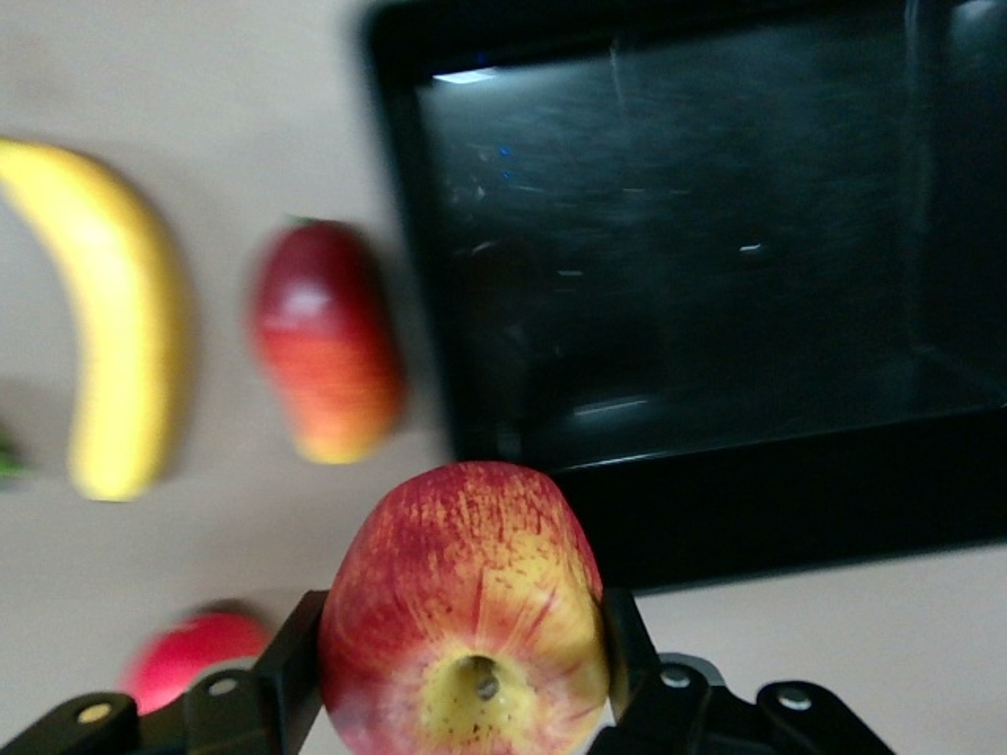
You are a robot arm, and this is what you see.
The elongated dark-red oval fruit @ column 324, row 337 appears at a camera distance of 0.265 m.
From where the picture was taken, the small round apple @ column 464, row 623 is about 0.130 m away.
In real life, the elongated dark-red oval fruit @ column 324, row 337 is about 0.112 m long.
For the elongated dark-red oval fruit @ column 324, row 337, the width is 0.061 m.
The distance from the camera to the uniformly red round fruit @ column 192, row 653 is 0.345 m.
